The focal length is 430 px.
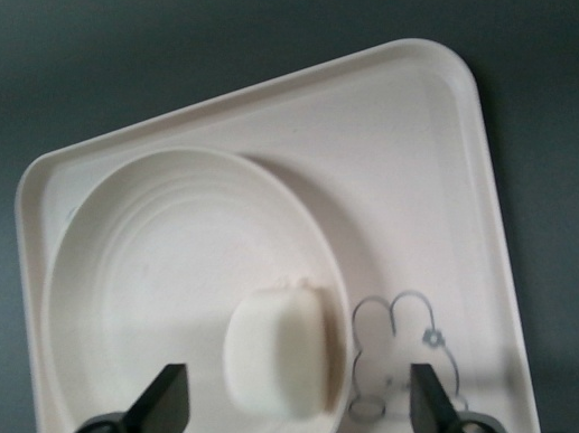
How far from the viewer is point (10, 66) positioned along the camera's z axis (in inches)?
13.24

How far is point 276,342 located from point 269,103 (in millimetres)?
132

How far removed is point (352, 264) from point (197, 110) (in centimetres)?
12.8

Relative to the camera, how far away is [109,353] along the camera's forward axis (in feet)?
0.917

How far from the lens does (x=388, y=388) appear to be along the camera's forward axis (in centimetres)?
20.9

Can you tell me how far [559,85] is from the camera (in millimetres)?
190

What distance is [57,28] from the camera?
0.319m

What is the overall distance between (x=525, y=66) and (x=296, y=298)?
159mm

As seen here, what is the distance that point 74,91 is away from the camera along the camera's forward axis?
30.9 cm

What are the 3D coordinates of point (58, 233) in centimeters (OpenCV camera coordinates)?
(-15.8, 1.2, 30.8)

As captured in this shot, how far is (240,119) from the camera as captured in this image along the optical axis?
25.4cm

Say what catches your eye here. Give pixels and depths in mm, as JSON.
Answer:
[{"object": "bear drawing", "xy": [401, 347], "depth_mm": 207}, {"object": "plate", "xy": [149, 284], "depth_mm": 270}, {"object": "tray", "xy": [427, 140], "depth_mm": 208}, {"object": "bun", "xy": [277, 351], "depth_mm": 226}]

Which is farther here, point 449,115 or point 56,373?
point 56,373

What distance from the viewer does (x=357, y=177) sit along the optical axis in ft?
0.732

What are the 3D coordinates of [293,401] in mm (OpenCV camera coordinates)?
(2, 97, 223)

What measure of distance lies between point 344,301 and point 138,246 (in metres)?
0.135

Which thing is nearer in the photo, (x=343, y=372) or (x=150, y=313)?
(x=343, y=372)

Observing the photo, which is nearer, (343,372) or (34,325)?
(343,372)
